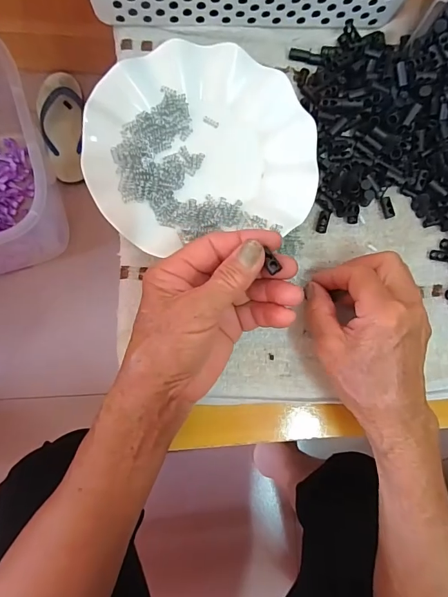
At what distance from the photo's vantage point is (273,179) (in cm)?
32.9

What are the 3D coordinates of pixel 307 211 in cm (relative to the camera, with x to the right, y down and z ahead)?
(6.8, -7.1, 31.5)

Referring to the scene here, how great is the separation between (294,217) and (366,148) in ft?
0.32

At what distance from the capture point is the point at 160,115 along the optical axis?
1.062ft

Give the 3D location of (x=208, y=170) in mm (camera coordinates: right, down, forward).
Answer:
(-13, -109, 329)

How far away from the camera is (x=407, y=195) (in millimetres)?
346

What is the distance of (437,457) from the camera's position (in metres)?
0.27

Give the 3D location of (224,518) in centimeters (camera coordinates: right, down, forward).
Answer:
(0.0, 45.2, 80.2)

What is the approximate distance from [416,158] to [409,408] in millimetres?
216

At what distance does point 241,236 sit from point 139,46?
8.54 inches

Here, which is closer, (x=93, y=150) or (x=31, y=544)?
(x=31, y=544)

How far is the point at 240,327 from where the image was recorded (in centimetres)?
28.3

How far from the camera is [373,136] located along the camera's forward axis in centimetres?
33.1

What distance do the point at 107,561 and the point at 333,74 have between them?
420 mm

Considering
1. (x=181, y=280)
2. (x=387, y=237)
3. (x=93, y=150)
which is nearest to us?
(x=181, y=280)

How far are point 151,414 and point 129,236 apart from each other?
13.5 centimetres

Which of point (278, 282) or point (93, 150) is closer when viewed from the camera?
point (278, 282)

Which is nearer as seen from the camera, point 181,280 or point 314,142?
point 181,280

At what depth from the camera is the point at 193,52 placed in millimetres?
324

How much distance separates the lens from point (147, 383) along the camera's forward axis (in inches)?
9.24

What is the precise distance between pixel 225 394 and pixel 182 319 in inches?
4.20

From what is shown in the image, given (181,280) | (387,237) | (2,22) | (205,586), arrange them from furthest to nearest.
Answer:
(205,586) → (2,22) → (387,237) → (181,280)

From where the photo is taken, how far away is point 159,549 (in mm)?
773
